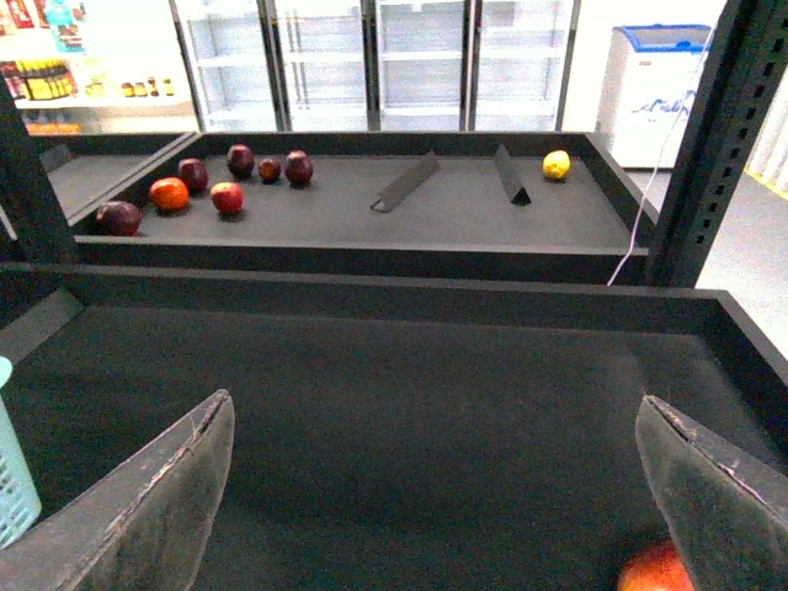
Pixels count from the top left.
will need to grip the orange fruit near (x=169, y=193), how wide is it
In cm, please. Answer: In reality, the orange fruit near (x=169, y=193) is 8.5 centimeters wide.
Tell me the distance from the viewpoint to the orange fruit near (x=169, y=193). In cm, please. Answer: The orange fruit near (x=169, y=193) sits 114.4 centimeters from the camera.
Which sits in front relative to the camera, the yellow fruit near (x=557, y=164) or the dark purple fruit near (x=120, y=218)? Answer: Between the yellow fruit near (x=557, y=164) and the dark purple fruit near (x=120, y=218), the one more in the foreground is the dark purple fruit.
